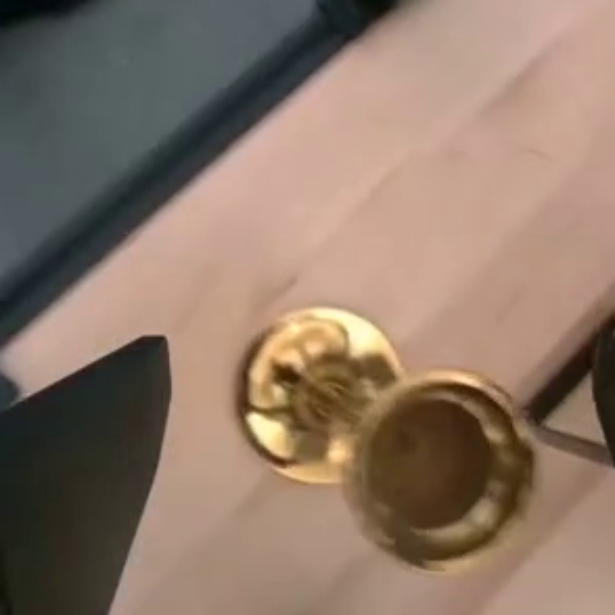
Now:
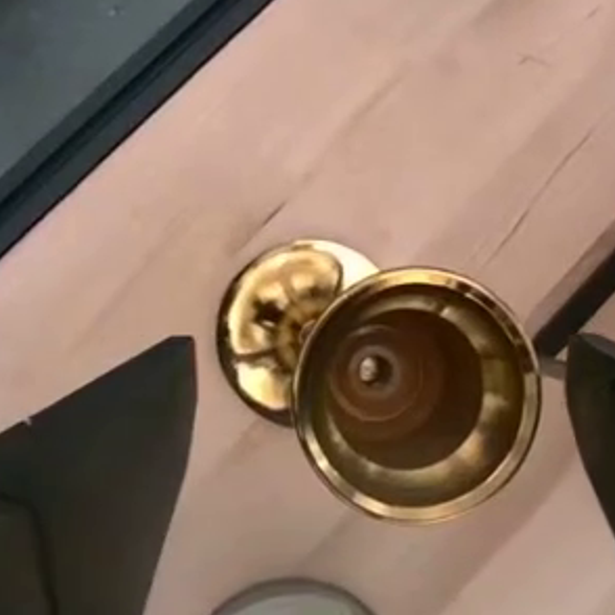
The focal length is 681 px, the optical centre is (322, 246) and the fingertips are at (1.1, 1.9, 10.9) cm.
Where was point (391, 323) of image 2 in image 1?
[423, 409]
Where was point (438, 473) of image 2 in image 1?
[451, 533]
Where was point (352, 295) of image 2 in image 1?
[400, 393]
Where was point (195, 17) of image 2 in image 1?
[227, 104]
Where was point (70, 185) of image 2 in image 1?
[105, 249]
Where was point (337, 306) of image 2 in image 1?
[390, 403]
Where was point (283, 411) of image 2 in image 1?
[291, 461]
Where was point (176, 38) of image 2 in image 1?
[210, 122]
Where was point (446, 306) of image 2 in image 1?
[468, 400]
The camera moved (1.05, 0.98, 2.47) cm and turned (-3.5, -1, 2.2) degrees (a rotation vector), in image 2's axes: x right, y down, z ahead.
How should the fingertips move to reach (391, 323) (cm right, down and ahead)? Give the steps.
Same point in image 1: (423, 409)
Lens distortion: small
Corrected for the turn = (423, 409) rotated by (3.5, 1, -2.2) degrees = (439, 362)
Disparity in x = 439 - 391 = 48 px
Pixels from centre = 439 - 322 = 117 px
Depth = (focal length * move right - pixels from centre * move ahead) / disparity = (681 * 1.05 - 117 * 2.47) / 48 = (715.05 - 288.99) / 48 = 426.06 / 48 = 8.9 cm
Right of the camera = (x - centre x) * depth / focal length = (391 - 322) * 8.9 / 681 = 0.9 cm
Down from the camera = (y - centre y) * depth / focal length = (323 - 246) * 8.9 / 681 = 1.0 cm
Offset = (right, down, depth) - fingertips = (0.9, 1.0, 8.9) - (1.1, 1.9, 10.9) = (-0.2, -0.9, -2.0) cm
Would the fingertips close on that exact spot? maybe
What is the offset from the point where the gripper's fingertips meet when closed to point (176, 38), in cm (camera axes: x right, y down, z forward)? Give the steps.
Same point in image 1: (210, 122)
Lens distortion: small
Corrected for the turn = (210, 122) rotated by (3.5, 1, -2.2) degrees = (215, 83)
Disparity in y = 83 - 38 = 45 px
Pixels from centre = 83 - 246 = -163 px
Depth = (focal length * move down - pixels from centre * move ahead) / disparity = (681 * 0.98 - (-163) * 2.47) / 45 = (667.38 - (-402.61)) / 45 = 1069.99 / 45 = 23.8 cm
Right of the camera = (x - centre x) * depth / focal length = (176 - 322) * 23.8 / 681 = -5.1 cm
Down from the camera = (y - centre y) * depth / focal length = (38 - 246) * 23.8 / 681 = -7.3 cm
Offset = (right, down, depth) - fingertips = (-5.1, -7.3, 23.8) - (1.1, 1.9, 10.9) = (-6.2, -9.2, 12.9) cm
Would the fingertips close on that exact spot? no
